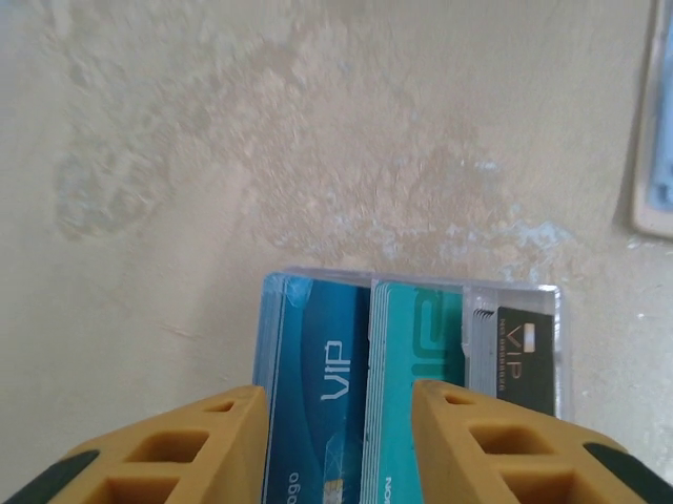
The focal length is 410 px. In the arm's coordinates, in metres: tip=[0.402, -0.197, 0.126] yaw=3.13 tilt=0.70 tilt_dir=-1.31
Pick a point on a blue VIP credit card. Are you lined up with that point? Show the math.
Blue VIP credit card: at (313, 320)
Going straight down, the gripper lands at: (366, 379)
Error right in the image: about -0.018 m
Error up in the image: about 0.020 m
Image right, in the arm's axes = (cos(yaw), sin(yaw)) = (cos(3.13), sin(3.13)) = (-1.000, 0.012)
Image up, in the arm's axes = (-sin(yaw), cos(yaw)) = (-0.012, -1.000)
Move = error right * image right + error up * image up = -0.018 * (-1.000, 0.012) + 0.020 * (-0.012, -1.000) = (0.018, -0.020) m
Goal = tip + move = (0.402, -0.197) + (0.018, -0.020) = (0.420, -0.217) m
Distance to move = sqrt(0.018^2 + (-0.020)^2) = 0.027 m
Lined up (within 0.02 m)? 0.027 >= 0.02, so no
